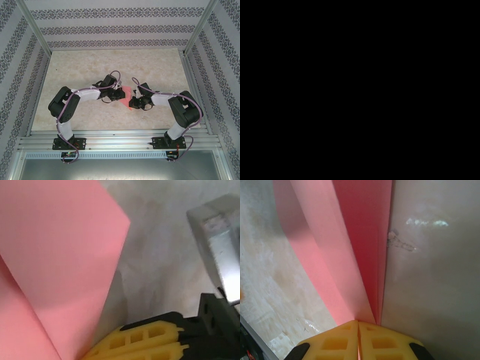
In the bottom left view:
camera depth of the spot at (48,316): 13.1 centimeters
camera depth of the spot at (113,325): 17.4 centimeters
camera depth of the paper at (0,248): 10.7 centimeters
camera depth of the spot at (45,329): 13.1 centimeters
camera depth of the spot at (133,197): 16.6 centimeters
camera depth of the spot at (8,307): 11.4 centimeters
